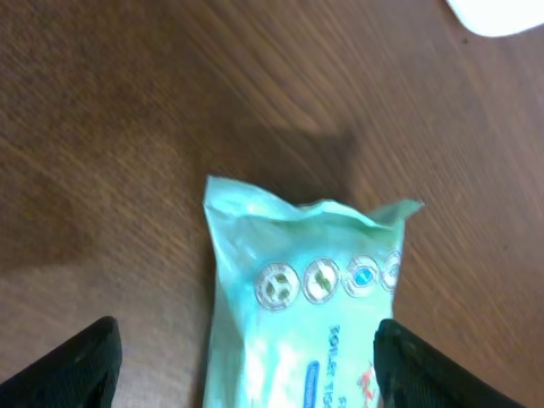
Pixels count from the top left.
From where the picture was taken, the point at (188,150) is about 13.3 cm away.
The point at (27,56) has a depth from the camera of 10.3 cm.
From the lens, the point at (263,339) is about 12.0 cm away.
The range from the camera to the point at (186,52) is 12.9 cm.
From the viewpoint of this photo, the point at (520,229) is 26.6 cm away.
From the viewpoint of this photo, the point at (490,41) is 22.7 cm away.
The point at (287,298) lies at roughly 12.2 cm from the camera.
The point at (188,150) and the point at (520,229) sit about 24.6 cm from each other.
